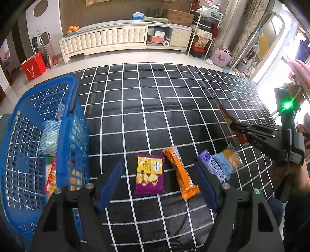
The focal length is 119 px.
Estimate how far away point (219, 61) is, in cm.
137.4
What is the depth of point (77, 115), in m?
0.162
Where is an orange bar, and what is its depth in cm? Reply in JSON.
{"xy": [181, 174], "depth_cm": 19.3}
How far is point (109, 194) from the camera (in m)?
0.077
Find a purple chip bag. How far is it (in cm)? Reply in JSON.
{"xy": [149, 176], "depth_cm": 20.5}
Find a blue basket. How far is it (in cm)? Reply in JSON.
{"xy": [73, 108], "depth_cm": 12.1}
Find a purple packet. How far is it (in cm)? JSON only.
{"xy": [211, 165], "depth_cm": 21.8}
